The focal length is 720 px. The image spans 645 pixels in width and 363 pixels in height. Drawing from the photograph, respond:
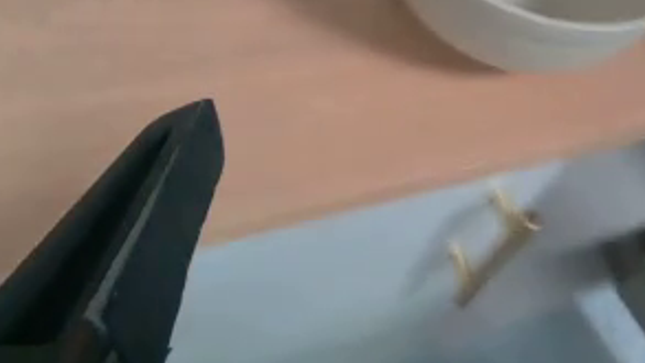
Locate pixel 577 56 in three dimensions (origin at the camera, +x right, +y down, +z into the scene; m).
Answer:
(0.103, -0.051, 0.277)

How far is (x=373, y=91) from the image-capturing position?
0.30 meters

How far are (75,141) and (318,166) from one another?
0.281ft

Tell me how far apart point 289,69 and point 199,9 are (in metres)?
0.05

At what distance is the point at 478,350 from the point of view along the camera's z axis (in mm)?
1025

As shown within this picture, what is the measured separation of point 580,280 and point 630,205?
0.896ft

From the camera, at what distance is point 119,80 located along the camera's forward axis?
28.6 centimetres

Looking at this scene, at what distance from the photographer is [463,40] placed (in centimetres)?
28.6

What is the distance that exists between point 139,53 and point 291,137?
68 mm

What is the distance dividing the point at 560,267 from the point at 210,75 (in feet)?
2.53

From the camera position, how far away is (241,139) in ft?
0.92

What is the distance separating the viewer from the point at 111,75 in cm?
28.6

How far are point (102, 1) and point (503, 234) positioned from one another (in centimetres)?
24.9

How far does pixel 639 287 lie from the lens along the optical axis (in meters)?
0.93

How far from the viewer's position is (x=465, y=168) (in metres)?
0.29

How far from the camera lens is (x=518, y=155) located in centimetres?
29.4

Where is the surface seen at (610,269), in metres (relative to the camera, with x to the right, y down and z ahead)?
(0.408, 0.125, 0.975)

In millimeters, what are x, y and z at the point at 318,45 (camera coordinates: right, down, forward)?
(-1, -58, 308)
